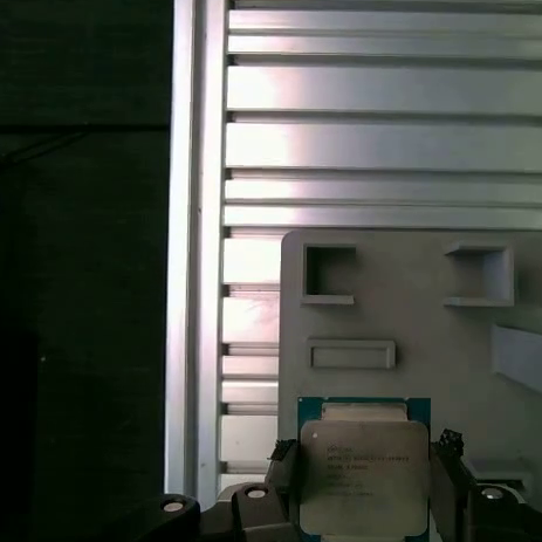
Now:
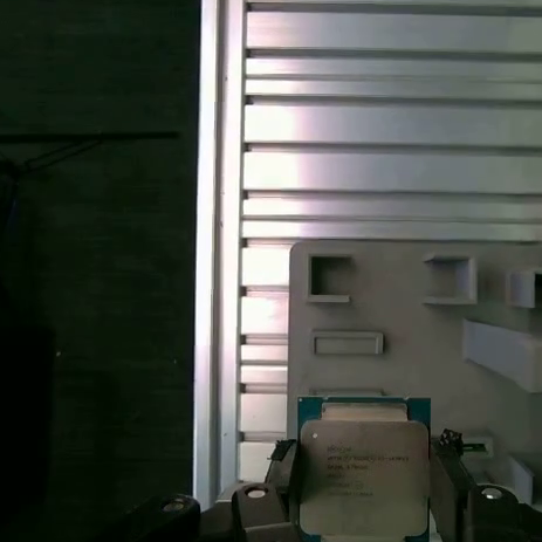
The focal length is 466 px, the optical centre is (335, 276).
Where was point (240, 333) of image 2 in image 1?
[221, 340]
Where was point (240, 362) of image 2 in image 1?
[221, 376]
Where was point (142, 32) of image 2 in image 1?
[133, 19]
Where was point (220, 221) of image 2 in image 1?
[198, 206]
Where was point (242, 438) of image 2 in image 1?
[224, 469]
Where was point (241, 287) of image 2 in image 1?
[223, 285]
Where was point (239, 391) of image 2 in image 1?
[219, 412]
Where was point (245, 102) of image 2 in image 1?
[227, 63]
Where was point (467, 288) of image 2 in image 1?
[501, 286]
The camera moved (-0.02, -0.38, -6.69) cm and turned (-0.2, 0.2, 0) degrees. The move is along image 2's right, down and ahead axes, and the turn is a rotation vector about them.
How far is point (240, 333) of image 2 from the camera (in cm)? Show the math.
Match in image 1: (221, 340)
Lens distortion: small
Corrected for the turn = (221, 340) rotated by (0.2, -0.2, 0) degrees = (219, 338)
Parallax in x = 219 - 240 = -21 px
Pixels from centre = 219 - 335 = -116 px
Depth = (focal length * move right - pixels from centre * move ahead) / parallax = (466 * (-0.02) - (-116) * (-6.69)) / (-21) = (-9.32 - 776.04) / (-21) = -785.36 / (-21) = 37.4 cm
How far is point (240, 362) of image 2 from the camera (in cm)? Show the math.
Match in image 1: (221, 376)
Lens distortion: small
Corrected for the turn = (221, 376) rotated by (0.2, -0.2, 0) degrees = (219, 374)
Parallax in x = 219 - 240 = -21 px
Pixels from centre = 219 - 335 = -116 px
Depth = (focal length * move right - pixels from centre * move ahead) / parallax = (466 * (-0.02) - (-116) * (-6.69)) / (-21) = (-9.32 - 776.04) / (-21) = -785.36 / (-21) = 37.4 cm
